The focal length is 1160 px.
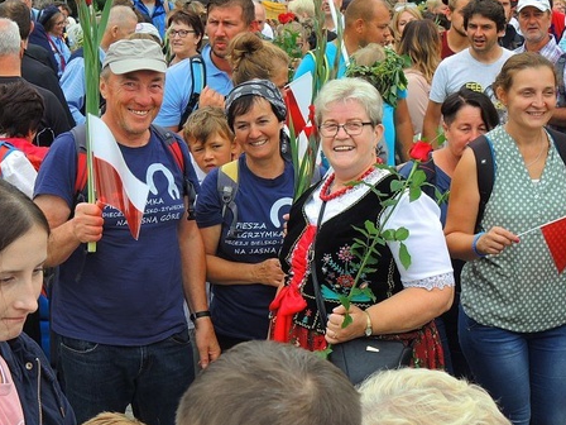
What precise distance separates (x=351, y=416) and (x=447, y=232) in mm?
3090

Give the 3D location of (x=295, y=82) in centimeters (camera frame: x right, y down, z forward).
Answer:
(5, -57, 511)

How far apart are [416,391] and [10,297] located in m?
0.97

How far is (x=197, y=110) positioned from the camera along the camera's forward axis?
5.82 m

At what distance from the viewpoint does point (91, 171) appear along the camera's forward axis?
408cm

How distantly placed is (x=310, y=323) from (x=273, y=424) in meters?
2.35

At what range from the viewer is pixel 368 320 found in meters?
3.82

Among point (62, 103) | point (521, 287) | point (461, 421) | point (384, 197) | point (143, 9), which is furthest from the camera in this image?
point (143, 9)

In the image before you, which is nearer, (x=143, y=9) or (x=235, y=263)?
(x=235, y=263)

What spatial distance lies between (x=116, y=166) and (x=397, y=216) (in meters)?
1.01

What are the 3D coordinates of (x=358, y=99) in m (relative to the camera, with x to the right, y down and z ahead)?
(0.26, -0.40, 4.09)

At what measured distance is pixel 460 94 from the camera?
566cm

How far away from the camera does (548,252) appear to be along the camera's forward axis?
4.69 m

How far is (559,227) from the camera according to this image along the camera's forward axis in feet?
14.9

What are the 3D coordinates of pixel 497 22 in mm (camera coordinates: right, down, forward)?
(1341, -1191, 7312)

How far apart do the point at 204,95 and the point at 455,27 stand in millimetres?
2474

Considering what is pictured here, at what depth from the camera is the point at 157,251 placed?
4353mm

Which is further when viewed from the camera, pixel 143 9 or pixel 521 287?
pixel 143 9

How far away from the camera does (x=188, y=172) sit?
456 cm

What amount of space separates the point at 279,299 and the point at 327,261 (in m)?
0.29

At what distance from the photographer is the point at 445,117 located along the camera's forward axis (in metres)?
5.62

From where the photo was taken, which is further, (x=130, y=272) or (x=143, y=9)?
(x=143, y=9)

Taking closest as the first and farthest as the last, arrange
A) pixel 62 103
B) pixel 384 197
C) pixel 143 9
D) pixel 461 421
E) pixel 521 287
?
1. pixel 461 421
2. pixel 384 197
3. pixel 521 287
4. pixel 62 103
5. pixel 143 9
